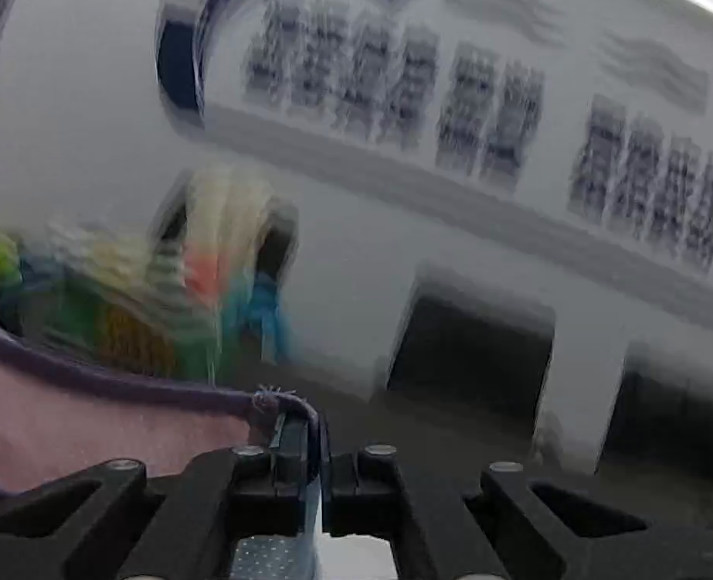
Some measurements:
<question>Find the distance between point column 533, row 33 and the camera. Report lengths in feet.</question>
<answer>7.6 feet</answer>
<question>Identify the one closer to the camera: point column 412, row 139 or point column 6, row 555.</question>
<answer>Point column 6, row 555</answer>
<question>how far away is point column 653, row 120 from the camera in this shot
Report lengths in feet.</question>
<answer>7.5 feet</answer>
<question>Distance of point column 563, row 46 from the lens? Report lengths in feet.</question>
<answer>7.6 feet</answer>
